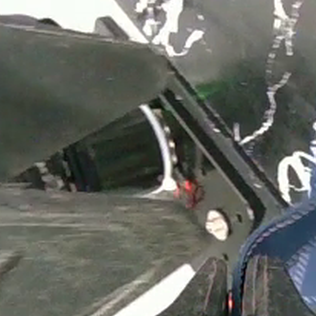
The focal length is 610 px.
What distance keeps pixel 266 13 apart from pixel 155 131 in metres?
0.12

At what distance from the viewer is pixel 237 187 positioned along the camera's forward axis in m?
0.35

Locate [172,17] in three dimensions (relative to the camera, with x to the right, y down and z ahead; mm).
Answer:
(10, -82, 366)

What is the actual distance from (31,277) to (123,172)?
0.25 metres

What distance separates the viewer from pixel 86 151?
1.201 feet

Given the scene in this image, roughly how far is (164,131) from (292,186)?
107mm

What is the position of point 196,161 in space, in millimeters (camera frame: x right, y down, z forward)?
(25, 3, 378)

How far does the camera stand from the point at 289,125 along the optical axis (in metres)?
0.30

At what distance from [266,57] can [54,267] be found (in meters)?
0.20

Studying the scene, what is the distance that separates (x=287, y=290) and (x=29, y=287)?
49 mm

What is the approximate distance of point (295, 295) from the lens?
0.11 metres

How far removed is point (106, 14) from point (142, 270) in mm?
343

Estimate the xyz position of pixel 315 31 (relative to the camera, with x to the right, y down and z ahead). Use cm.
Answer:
(6.9, -5.6, 26.2)

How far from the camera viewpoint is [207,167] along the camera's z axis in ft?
1.21

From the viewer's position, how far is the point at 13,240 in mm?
118

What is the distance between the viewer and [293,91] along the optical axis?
0.939 feet

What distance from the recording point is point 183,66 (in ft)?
1.22

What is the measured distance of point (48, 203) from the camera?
0.404 ft
